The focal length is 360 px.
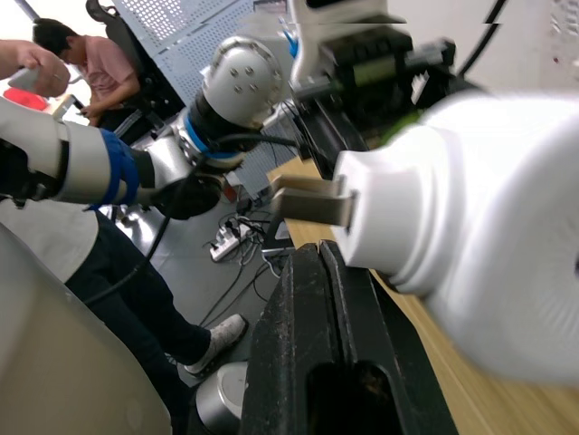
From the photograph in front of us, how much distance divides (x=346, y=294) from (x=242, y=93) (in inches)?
8.92

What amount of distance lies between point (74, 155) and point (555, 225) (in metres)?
0.307

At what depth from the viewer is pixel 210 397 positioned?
0.425 m

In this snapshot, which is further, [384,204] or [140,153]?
[140,153]

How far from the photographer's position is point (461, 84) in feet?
0.503

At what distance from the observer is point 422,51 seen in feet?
0.517

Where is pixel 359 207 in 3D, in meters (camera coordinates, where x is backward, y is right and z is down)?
(-0.068, 0.013, -0.002)

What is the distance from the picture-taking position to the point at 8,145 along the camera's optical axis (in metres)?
0.239

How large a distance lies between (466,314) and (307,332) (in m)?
0.028

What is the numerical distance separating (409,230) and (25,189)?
289mm

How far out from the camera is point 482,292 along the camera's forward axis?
0.061 m

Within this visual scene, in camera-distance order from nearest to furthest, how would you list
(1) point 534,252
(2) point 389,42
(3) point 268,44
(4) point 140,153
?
(1) point 534,252, (2) point 389,42, (3) point 268,44, (4) point 140,153

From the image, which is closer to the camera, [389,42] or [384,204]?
[384,204]

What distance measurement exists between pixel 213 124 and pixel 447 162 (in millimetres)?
254

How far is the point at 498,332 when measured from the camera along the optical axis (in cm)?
6.3

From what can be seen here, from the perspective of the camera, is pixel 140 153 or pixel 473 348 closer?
pixel 473 348

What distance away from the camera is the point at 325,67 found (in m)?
0.162

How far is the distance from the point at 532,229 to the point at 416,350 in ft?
0.095

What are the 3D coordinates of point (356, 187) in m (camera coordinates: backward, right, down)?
(-0.071, 0.013, -0.006)

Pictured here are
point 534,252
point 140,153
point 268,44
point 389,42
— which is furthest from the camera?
point 140,153

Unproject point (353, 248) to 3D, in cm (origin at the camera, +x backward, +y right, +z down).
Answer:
(-7.0, 1.2, 0.6)

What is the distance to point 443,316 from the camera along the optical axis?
0.217 feet

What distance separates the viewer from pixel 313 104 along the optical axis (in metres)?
0.160
